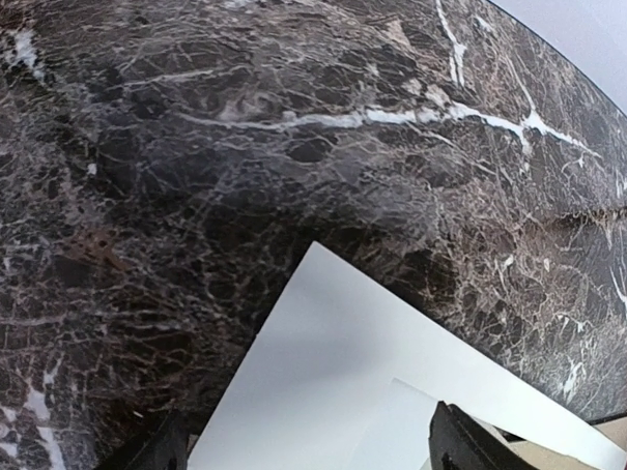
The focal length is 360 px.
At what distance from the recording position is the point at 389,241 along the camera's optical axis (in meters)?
0.127

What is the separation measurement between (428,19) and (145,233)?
165 mm

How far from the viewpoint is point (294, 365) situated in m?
0.109

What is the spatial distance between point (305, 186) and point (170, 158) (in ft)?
0.147

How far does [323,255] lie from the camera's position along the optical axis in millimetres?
117

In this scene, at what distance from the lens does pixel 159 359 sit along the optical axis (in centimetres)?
9.4

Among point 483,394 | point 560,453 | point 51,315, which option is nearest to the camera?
point 51,315

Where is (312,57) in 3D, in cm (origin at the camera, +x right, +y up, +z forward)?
(0.0, 6.8, 12.5)

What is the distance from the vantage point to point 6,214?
0.264 ft

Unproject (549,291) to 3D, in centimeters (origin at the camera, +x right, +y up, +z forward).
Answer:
(13.0, -3.0, 16.4)

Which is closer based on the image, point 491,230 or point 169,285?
point 169,285

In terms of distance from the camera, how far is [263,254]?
4.32 inches

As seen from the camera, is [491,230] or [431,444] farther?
[491,230]

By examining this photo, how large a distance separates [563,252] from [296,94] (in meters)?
0.172

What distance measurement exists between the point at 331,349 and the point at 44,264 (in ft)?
0.313

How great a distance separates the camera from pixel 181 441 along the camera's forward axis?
86 millimetres

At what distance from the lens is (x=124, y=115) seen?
98 millimetres

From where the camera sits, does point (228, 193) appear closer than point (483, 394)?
Yes

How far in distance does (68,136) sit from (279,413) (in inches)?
4.40

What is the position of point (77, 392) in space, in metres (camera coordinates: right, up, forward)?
(-0.071, -0.047, 0.083)

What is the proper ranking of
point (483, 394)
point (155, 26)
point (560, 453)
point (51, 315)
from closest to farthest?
point (51, 315) < point (155, 26) < point (483, 394) < point (560, 453)

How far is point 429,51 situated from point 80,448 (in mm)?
213

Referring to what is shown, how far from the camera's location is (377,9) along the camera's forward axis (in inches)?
5.55
